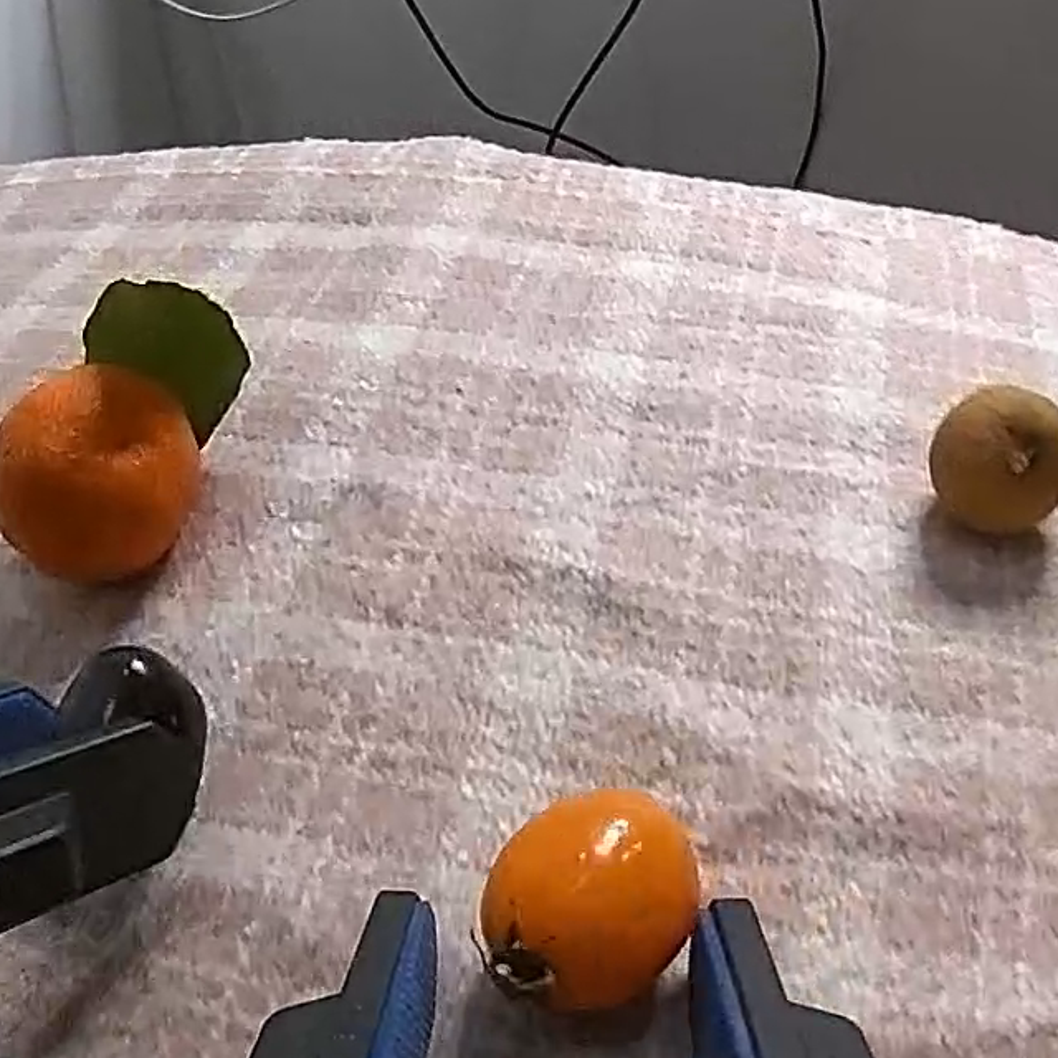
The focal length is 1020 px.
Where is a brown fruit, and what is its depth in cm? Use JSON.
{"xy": [1004, 457], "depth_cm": 15.7}
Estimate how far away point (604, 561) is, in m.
0.167
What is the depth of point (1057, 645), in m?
0.156
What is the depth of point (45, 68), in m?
0.409
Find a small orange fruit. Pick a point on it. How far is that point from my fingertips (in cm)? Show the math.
Where the fingertips would meet: at (563, 951), depth ≈ 12.9 cm
Small orange fruit: at (590, 896), depth ≈ 11.1 cm
Forward = object depth − fingertip depth = 11.1 − 12.9 = -1.8 cm
Right of the fingertips ≈ 0.3 cm
Down from the fingertips ≈ -1.1 cm
Distance = √(forward² + right² + down²) = √((-1.8)² + 0.3² + (-1.1)²) = 2.1 cm
